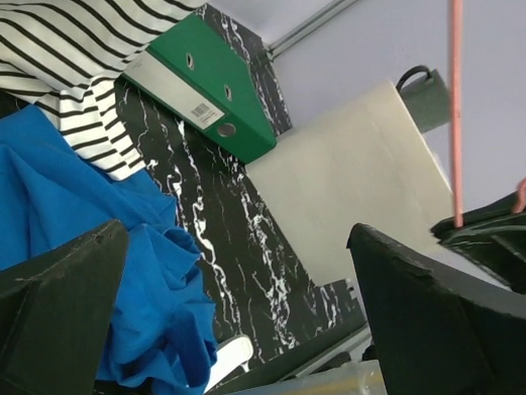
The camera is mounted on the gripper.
Direction to move the gripper sideways, away from the blue cloth near (16, 195): right.
In image terms, the vertical direction the blue cloth near (16, 195) must move to reach the striped garment near (45, 13) is up.
Increasing the gripper's distance from the striped garment near (45, 13) requires a lateral move to the right.
